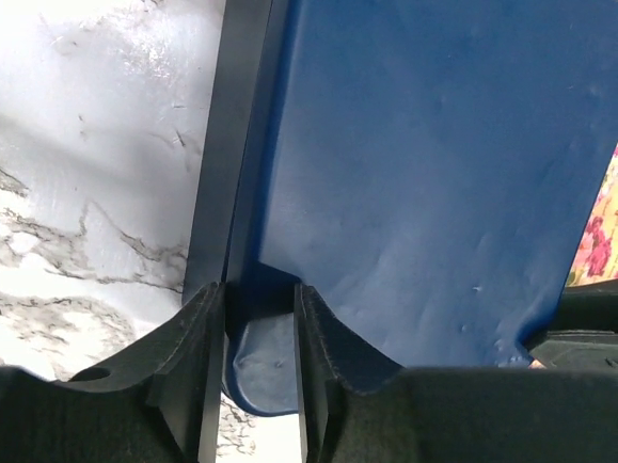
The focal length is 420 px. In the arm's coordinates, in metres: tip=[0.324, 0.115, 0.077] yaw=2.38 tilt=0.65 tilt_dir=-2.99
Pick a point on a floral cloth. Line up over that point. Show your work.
Floral cloth: pixel (595, 264)
Going straight down, the gripper lands at: (261, 294)
Gap right in the picture ≈ 0.324 m
Gap up in the picture ≈ -0.073 m (as if seen from straight overhead; perspective puts the point's pixel above the landing spot)
Picture right, in the arm's axes = (cos(yaw), sin(yaw)) = (cos(2.38), sin(2.38)) = (-0.724, 0.690)
Picture up, in the arm's axes = (-sin(yaw), cos(yaw)) = (-0.690, -0.724)
Move = gap right × picture right + gap up × picture up = 0.324 × (-0.724, 0.690) + (-0.073) × (-0.690, -0.724) = (-0.184, 0.276) m
Goal = tip + move = (0.324, 0.115) + (-0.184, 0.276) = (0.140, 0.391) m
Distance to move = √((-0.184)² + 0.276²) = 0.332 m
Lined up before moving (within 0.02 m)? 0.332 ≥ 0.02, so no
